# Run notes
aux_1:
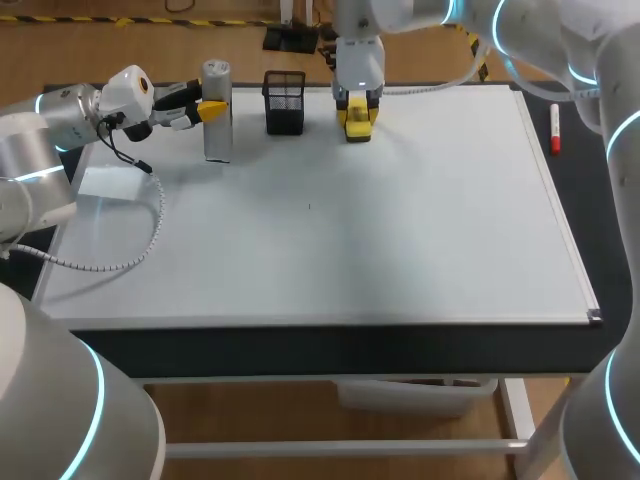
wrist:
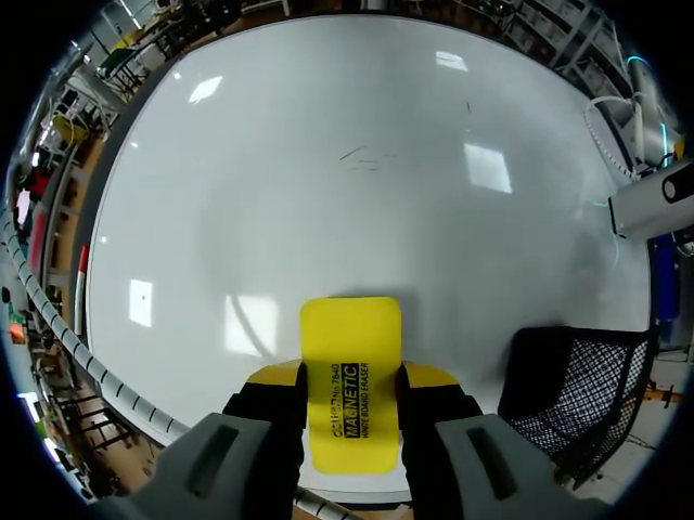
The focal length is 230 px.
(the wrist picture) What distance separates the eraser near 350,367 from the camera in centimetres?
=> 9.4 cm
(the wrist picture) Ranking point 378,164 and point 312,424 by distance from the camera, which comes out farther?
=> point 378,164
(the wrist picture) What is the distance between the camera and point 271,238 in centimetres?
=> 14.1 cm
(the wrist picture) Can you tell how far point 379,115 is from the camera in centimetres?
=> 15.2 cm
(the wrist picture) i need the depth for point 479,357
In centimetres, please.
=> 12.6 cm
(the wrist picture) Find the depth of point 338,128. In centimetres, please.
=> 15.1 cm
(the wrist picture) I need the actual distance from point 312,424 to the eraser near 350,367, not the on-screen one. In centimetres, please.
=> 3.7 cm
